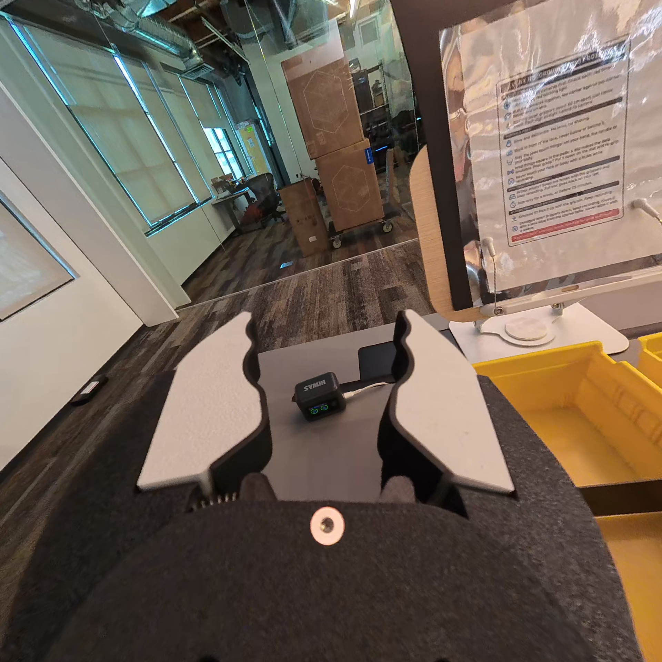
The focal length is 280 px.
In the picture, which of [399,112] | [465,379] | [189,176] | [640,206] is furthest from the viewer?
[189,176]

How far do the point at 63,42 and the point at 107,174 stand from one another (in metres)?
1.45

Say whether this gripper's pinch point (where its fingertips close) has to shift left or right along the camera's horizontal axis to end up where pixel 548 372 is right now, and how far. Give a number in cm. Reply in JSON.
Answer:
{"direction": "right", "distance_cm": 27.5}

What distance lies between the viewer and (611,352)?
41.7cm

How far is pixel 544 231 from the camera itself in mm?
344

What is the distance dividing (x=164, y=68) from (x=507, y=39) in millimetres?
7036

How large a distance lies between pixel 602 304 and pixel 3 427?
305.9 cm

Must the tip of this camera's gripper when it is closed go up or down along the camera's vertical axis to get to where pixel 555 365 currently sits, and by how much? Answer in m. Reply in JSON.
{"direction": "down", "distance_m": 0.051}

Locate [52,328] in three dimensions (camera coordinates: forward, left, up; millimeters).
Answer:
(2260, 2269, 21)

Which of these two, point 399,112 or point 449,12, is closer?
point 449,12

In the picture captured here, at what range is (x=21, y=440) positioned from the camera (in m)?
1.91

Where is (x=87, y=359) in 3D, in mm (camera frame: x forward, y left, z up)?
(2459, 2153, -249)

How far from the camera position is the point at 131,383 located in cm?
224.9

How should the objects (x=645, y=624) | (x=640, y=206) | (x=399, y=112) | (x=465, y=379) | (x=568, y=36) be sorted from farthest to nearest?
(x=399, y=112)
(x=640, y=206)
(x=568, y=36)
(x=645, y=624)
(x=465, y=379)

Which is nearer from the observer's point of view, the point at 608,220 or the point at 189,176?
the point at 608,220

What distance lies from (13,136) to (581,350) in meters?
3.56

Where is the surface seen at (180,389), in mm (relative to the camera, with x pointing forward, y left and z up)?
(82, 44, -17)

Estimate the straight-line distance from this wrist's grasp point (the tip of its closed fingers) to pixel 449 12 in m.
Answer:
0.43

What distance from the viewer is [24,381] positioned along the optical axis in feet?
6.60

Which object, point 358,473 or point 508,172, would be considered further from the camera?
point 358,473

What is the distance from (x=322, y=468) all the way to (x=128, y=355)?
3.02 meters

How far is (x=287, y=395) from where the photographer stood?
55.4 cm

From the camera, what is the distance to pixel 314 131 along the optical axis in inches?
99.40

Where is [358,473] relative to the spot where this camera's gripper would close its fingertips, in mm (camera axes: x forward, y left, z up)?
(248, -40, -210)

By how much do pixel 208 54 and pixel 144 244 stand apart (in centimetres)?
450.4

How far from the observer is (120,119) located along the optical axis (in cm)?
363.2

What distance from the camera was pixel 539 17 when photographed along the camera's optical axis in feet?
0.93
